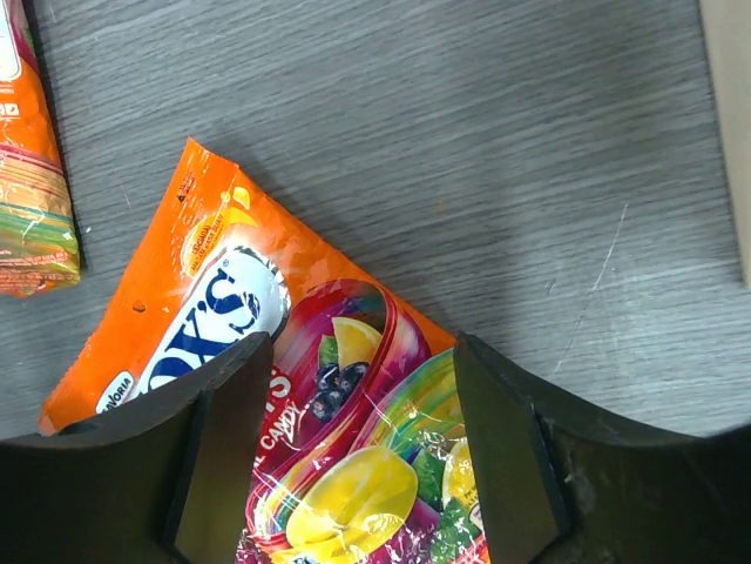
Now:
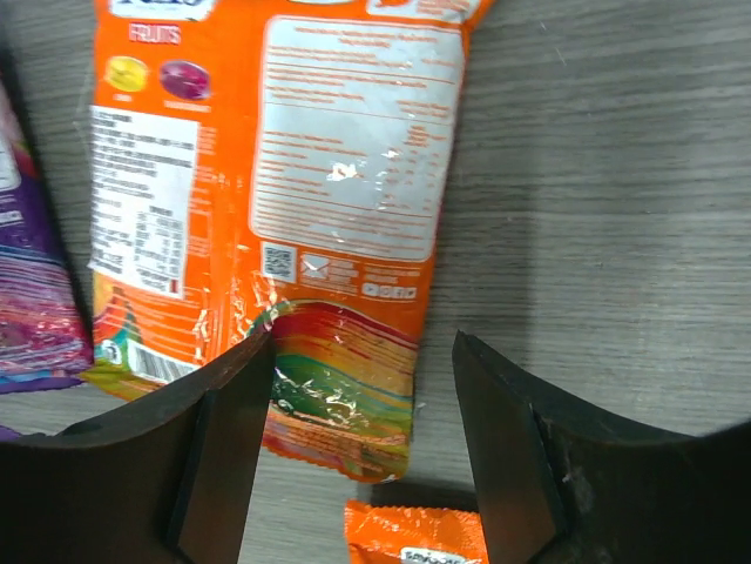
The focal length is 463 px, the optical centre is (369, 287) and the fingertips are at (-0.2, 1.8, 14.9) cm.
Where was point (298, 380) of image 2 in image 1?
out of view
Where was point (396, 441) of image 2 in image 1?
[58, 258]
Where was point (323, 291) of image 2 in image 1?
out of view
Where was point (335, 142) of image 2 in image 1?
out of view
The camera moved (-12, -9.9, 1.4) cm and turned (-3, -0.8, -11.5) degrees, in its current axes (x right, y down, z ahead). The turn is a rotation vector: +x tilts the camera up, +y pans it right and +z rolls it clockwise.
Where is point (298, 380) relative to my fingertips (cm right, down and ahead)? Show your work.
Same point in image 1: out of view, so can't triangulate
Estimated depth ≈ 15.3 cm
Right of the camera = (x - centre x) · depth / focal length = (298 - 369) · 15.3 / 463 = -2.3 cm
Down from the camera = (y - centre y) · depth / focal length = (380 - 287) · 15.3 / 463 = 3.1 cm
Offset = (right, down, depth) - fingertips = (-2.3, 3.1, 15.3) - (-0.2, 1.8, 14.9) = (-2.1, 1.3, 0.4) cm
Between the fingers? maybe
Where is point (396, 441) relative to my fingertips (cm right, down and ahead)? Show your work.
Same point in image 1: (58, 258)
Lens distortion: small
Without the rotation = (58, 258) rotated by (3, 0.8, 11.5) degrees = (79, 173)
Shift in x = 79 - 396 = -317 px
Pixels from centre = 79 - 369 = -290 px
Depth = (focal length · move right - pixels from centre · move ahead) / shift = (463 · (-12) - (-290) · 1.4) / (-317) = (-5556 - (-406)) / (-317) = -5150 / (-317) = 16.2 cm
Right of the camera = (x - centre x) · depth / focal length = (396 - 369) · 16.2 / 463 = 0.9 cm
Down from the camera = (y - centre y) · depth / focal length = (441 - 287) · 16.2 / 463 = 5.4 cm
Offset = (right, down, depth) - fingertips = (0.9, 5.4, 16.2) - (-0.2, 1.8, 14.9) = (1.1, 3.6, 1.3) cm
Between the fingers? no
